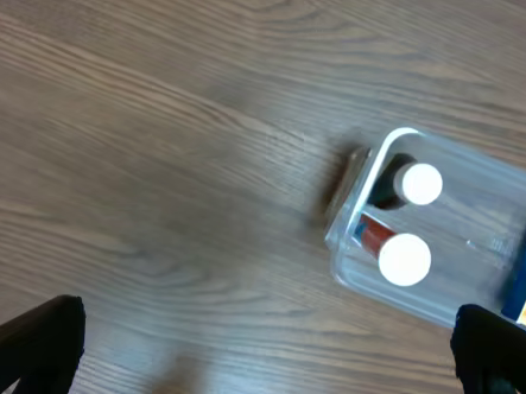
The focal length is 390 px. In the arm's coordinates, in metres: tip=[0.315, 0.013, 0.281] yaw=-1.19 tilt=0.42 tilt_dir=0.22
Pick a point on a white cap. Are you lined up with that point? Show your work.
White cap: at (404, 252)
Where the gripper would land: (245, 203)
Error right in the image ~ 0.102 m
Error up in the image ~ -0.018 m
Image right, in the arm's axes = (cos(yaw), sin(yaw)) = (cos(-1.19), sin(-1.19)) = (0.372, -0.928)
Image up, in the arm's axes = (-sin(yaw), cos(yaw)) = (0.928, 0.372)
Move = error right * image right + error up * image up = 0.102 * (0.372, -0.928) + (-0.018) * (0.928, 0.372) = (0.021, -0.101) m
New position = tip + move = (0.315, 0.013) + (0.021, -0.101) = (0.336, -0.088) m
Distance to move = sqrt(0.021**2 + (-0.101)**2) = 0.103 m
Lined up (within 0.02 m)? 0.103 >= 0.02, so no
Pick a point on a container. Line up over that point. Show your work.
Container: at (473, 226)
Where the gripper would land: (245, 203)
Error right in the image ~ 0.237 m
Error up in the image ~ -0.023 m
Image right, in the arm's axes = (cos(yaw), sin(yaw)) = (cos(-1.19), sin(-1.19)) = (0.372, -0.928)
Image up, in the arm's axes = (-sin(yaw), cos(yaw)) = (0.928, 0.372)
Move = error right * image right + error up * image up = 0.237 * (0.372, -0.928) + (-0.023) * (0.928, 0.372) = (0.067, -0.228) m
New position = tip + move = (0.315, 0.013) + (0.067, -0.228) = (0.382, -0.215) m
Distance to move = sqrt(0.067**2 + (-0.228)**2) = 0.238 m
Lined up before moving (within 0.02 m)? 0.238 >= 0.02, so no
